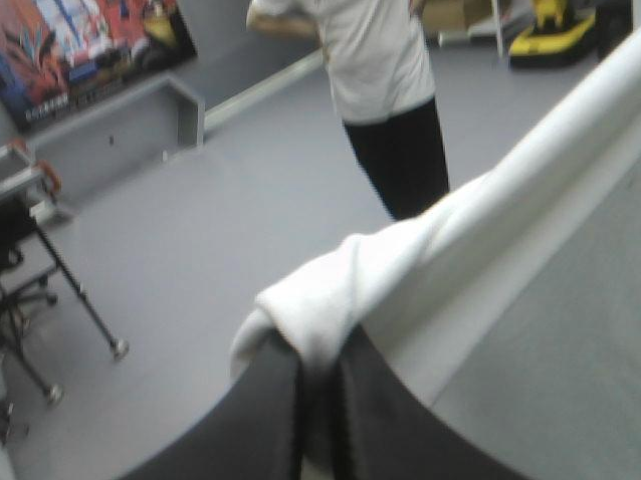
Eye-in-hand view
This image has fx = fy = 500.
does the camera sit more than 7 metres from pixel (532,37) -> No
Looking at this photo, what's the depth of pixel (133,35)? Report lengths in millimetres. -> 4132 millimetres
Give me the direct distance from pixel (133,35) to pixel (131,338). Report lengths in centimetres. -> 264.5 centimetres
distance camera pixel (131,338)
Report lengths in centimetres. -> 291.8 centimetres
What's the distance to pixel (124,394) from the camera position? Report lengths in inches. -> 101.3 inches
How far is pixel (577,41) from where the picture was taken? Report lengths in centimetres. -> 323.6 centimetres
